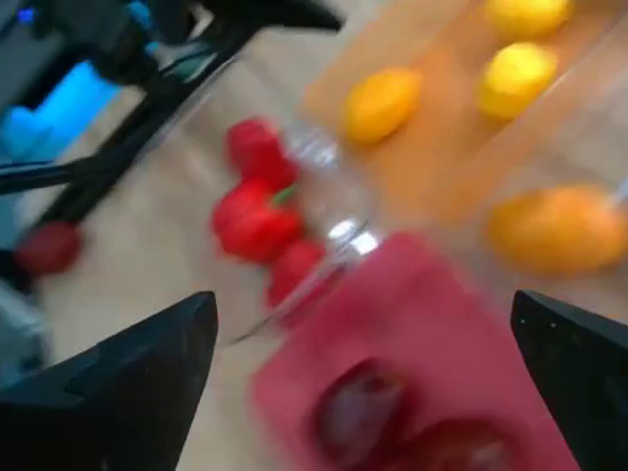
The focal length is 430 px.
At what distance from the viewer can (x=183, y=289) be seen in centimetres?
50.7

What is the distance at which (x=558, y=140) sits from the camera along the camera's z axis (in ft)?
1.12

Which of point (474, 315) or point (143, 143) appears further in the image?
point (143, 143)

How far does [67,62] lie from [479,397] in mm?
884

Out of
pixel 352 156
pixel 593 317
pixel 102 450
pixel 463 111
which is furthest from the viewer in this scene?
pixel 352 156

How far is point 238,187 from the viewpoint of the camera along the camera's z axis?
40.8 cm

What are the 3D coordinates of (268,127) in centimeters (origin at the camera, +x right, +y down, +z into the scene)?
(-4.4, -10.6, 42.3)

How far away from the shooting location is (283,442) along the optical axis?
0.33 metres

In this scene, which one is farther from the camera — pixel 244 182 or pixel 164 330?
pixel 244 182

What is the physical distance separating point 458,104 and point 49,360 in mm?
612

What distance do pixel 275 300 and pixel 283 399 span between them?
0.270 ft

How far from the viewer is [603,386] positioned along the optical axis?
7.5 cm

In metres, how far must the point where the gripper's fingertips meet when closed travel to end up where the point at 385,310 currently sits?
0.27

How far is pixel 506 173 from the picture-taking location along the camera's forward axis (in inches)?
14.00

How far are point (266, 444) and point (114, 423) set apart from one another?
0.36 meters

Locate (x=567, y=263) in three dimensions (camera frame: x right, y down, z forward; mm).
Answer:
(166, 18, 270)

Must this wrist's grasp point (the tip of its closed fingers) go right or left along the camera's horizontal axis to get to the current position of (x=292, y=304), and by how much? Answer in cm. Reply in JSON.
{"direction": "left", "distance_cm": 3.3}

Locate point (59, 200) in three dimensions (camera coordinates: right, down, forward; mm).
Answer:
(-399, -54, 684)

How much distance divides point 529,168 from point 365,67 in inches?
7.43

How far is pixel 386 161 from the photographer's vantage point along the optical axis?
0.42m

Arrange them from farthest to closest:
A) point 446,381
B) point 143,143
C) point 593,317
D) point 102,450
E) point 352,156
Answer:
1. point 143,143
2. point 352,156
3. point 446,381
4. point 593,317
5. point 102,450

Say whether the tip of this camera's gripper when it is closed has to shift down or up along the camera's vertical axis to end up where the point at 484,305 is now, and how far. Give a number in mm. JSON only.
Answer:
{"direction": "down", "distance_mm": 37}

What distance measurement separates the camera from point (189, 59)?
2.001 ft

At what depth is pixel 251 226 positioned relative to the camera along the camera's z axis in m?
0.39

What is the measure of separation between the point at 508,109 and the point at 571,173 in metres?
0.07

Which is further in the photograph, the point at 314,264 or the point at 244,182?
the point at 244,182

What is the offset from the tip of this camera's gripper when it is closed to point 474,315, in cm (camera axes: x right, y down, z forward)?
(11.2, 4.5, 22.4)
